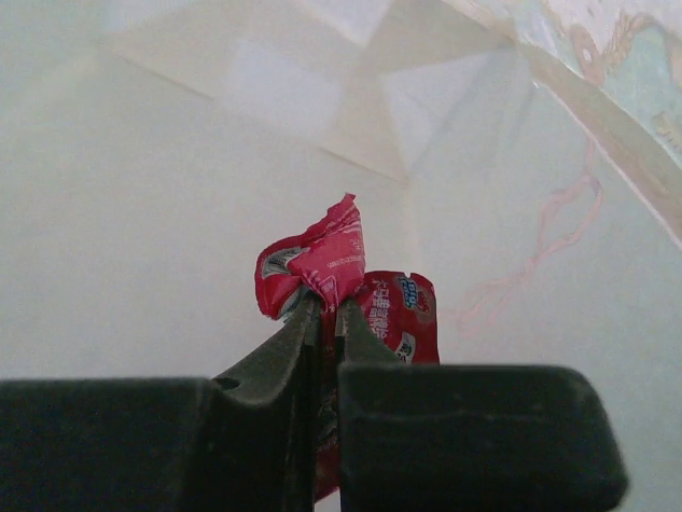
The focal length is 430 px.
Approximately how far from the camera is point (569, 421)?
31mm

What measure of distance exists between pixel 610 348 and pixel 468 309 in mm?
133

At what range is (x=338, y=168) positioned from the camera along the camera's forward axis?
0.883 ft

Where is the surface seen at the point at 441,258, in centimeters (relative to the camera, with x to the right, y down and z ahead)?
(6.5, 0.1, 27.3)

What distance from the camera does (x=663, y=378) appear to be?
320 millimetres

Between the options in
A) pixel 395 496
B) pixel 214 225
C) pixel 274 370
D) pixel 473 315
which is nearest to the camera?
pixel 395 496

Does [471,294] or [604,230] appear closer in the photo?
[471,294]

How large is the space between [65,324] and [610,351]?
340mm

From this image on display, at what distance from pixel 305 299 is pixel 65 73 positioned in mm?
185

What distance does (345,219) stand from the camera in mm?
147

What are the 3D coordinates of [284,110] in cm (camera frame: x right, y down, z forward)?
(-3.6, -9.3, 27.2)

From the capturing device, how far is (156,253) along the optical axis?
0.195 metres

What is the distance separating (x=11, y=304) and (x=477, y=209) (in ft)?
0.911

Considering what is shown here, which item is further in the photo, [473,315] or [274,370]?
[473,315]

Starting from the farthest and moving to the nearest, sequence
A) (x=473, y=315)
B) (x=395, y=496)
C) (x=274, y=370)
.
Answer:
(x=473, y=315) → (x=274, y=370) → (x=395, y=496)

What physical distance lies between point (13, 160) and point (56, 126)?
0.085 ft

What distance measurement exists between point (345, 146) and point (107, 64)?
14.3cm

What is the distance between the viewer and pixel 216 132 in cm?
24.0

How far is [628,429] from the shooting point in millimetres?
278

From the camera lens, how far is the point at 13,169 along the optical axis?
0.184 m

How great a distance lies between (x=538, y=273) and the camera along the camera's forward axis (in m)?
0.310

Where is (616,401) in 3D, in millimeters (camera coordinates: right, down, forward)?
(190, 100, 285)

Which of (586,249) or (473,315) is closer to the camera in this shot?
(473,315)
